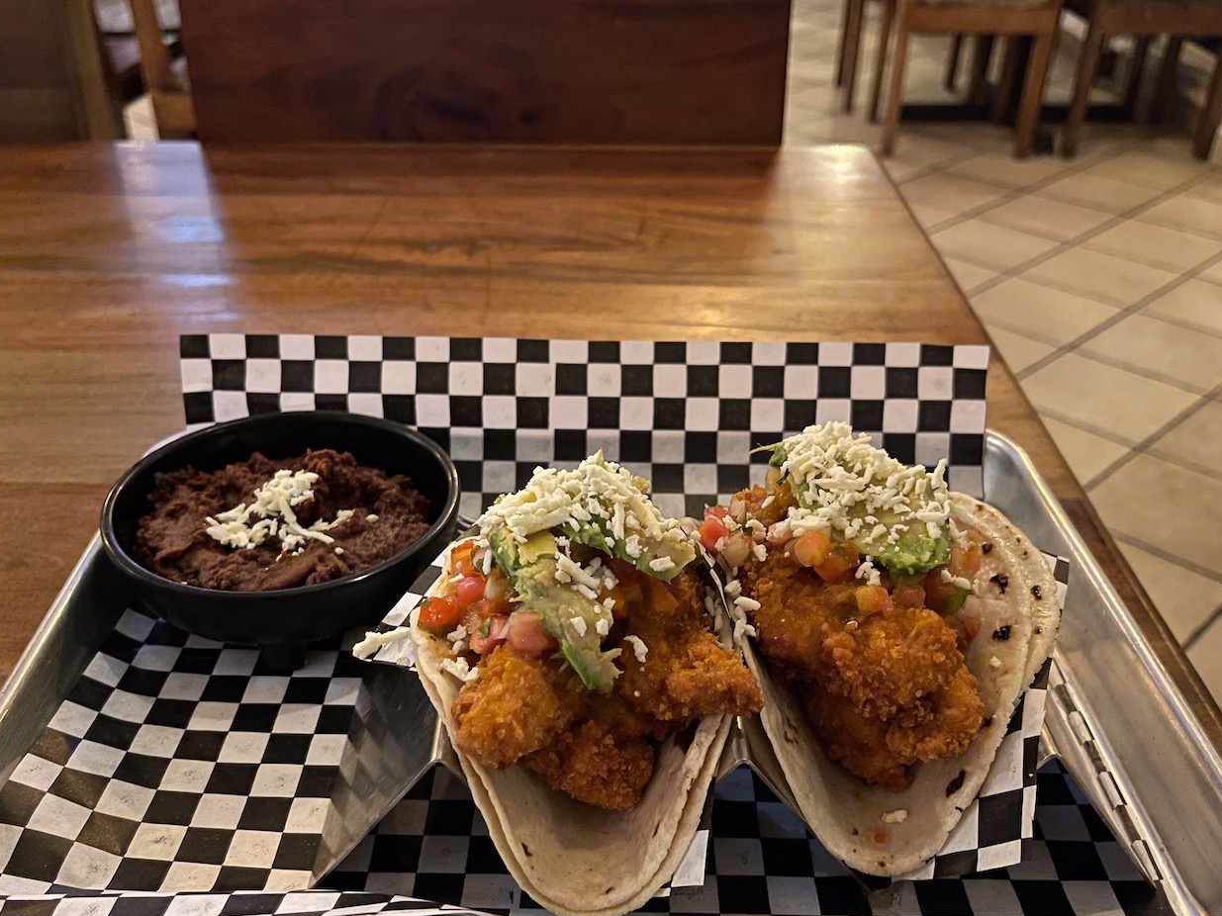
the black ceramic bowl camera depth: 0.38 m
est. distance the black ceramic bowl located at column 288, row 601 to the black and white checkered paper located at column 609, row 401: 0.13 m
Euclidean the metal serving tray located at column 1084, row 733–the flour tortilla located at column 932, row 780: 0.04 m
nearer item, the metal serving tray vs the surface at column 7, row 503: The metal serving tray
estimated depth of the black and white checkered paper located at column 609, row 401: 0.45 m
